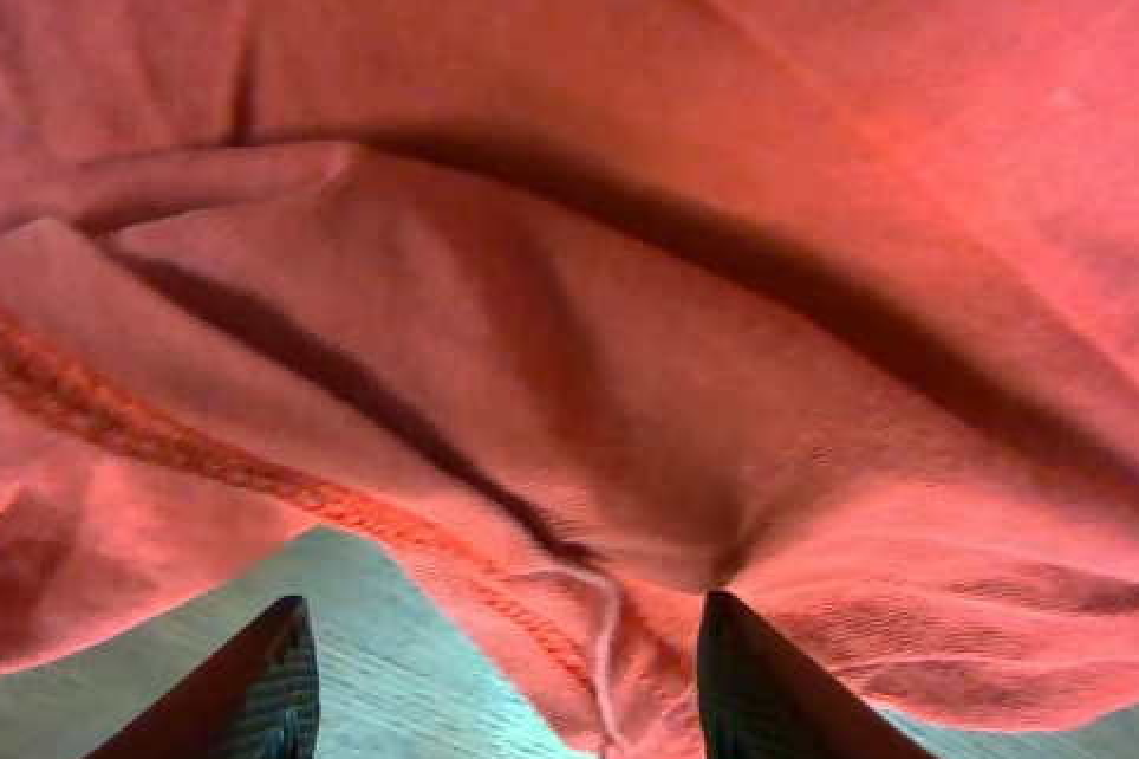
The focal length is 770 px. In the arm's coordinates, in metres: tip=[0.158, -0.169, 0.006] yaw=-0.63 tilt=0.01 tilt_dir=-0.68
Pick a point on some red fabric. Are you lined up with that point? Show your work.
Red fabric: pixel (780, 197)
Spot straight below the gripper: (505, 585)
Gap right in the image ≈ 0.030 m
Gap up in the image ≈ 0.053 m
Image right, in the arm's axes = (cos(yaw), sin(yaw)) = (cos(-0.63), sin(-0.63)) = (0.808, -0.589)
Image up, in the arm's axes = (-sin(yaw), cos(yaw)) = (0.589, 0.808)
Move = gap right × image right + gap up × image up = 0.030 × (0.808, -0.589) + 0.053 × (0.589, 0.808) = (0.055, 0.025) m
New position = tip + move = (0.158, -0.169) + (0.055, 0.025) = (0.213, -0.144) m
Length of the move = √(0.055² + 0.025²) = 0.060 m
Lined up (within 0.02 m)? 0.060 ≥ 0.02, so no
